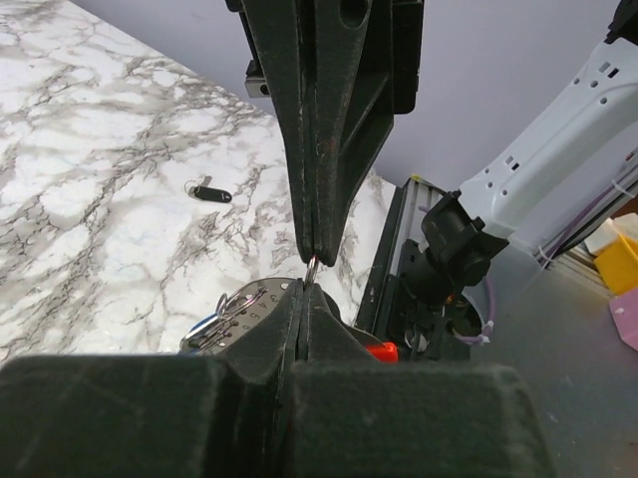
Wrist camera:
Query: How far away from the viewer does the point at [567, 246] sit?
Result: 71.4 cm
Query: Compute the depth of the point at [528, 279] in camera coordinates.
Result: 68.0 cm
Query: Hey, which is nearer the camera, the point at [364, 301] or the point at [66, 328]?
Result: the point at [66, 328]
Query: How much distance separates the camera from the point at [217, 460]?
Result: 4.1 cm
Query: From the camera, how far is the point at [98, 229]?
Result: 39.2 cm
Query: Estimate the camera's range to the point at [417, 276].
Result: 50.0 cm
